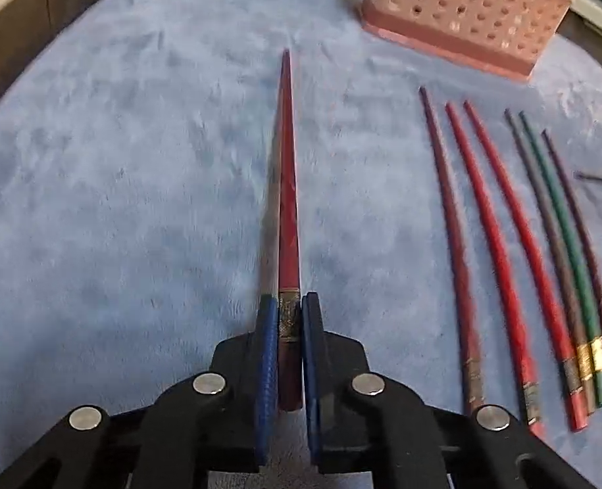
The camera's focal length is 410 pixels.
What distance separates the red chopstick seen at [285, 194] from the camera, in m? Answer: 0.179 m
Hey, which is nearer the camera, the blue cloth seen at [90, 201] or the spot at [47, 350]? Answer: The spot at [47, 350]
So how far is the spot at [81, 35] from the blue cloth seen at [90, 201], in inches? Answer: 5.9 in
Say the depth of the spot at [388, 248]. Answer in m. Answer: 0.186 m
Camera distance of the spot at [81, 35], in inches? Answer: 8.7 in
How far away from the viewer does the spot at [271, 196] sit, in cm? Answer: 18.6 cm
